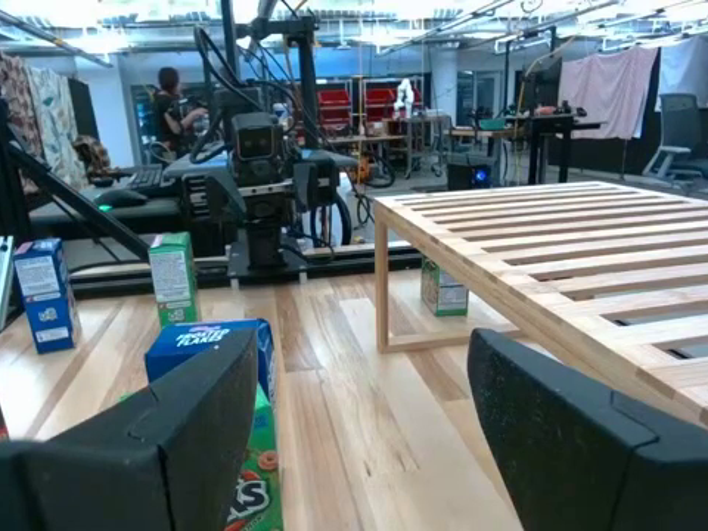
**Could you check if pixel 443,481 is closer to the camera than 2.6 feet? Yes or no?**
Yes

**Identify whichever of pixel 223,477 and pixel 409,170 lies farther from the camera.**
Pixel 409,170

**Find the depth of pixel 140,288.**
2.4 feet

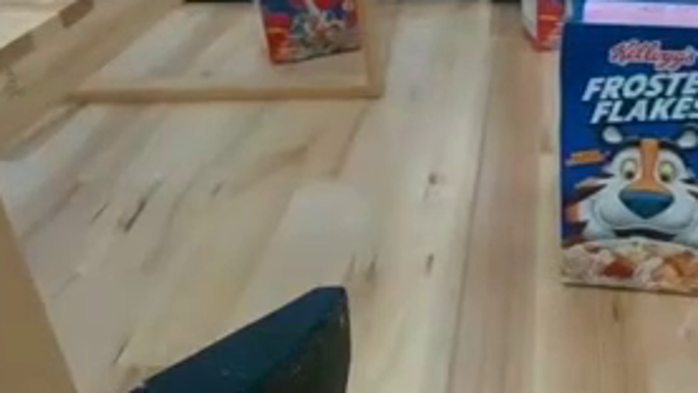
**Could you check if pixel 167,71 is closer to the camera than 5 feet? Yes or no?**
Yes

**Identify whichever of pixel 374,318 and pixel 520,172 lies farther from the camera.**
Pixel 520,172

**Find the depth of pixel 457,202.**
1.5 feet

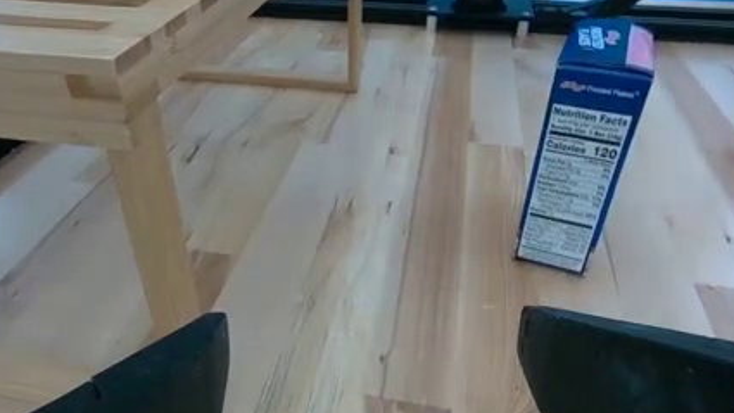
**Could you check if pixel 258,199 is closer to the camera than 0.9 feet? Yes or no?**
No

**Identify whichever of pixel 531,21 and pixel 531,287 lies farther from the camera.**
Pixel 531,21

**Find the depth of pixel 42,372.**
0.9 feet

